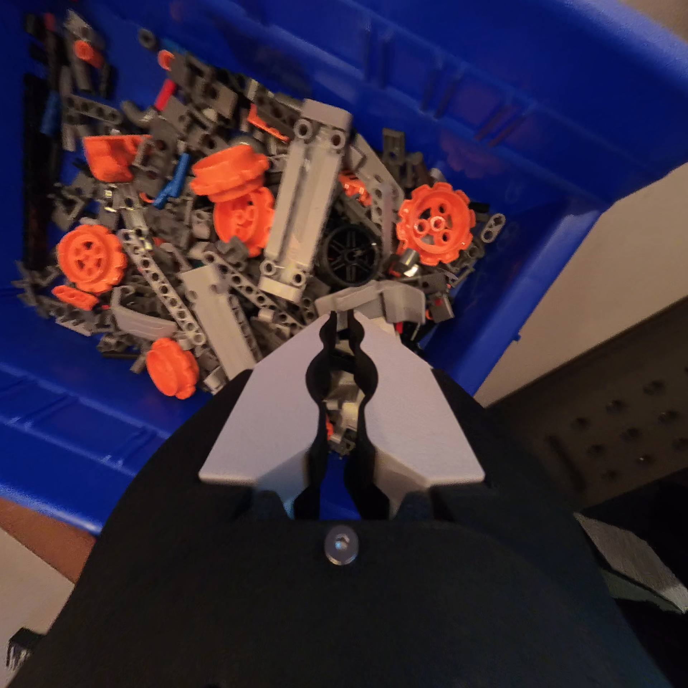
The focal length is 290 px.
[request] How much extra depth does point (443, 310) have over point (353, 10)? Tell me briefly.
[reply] 0.081 m more distance.
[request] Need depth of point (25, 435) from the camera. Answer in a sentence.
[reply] Point (25, 435) sits about 0.136 m away.
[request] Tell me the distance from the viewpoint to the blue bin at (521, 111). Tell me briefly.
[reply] Looks like 0.089 m.
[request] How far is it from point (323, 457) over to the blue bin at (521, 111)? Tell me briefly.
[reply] 0.119 m or so.
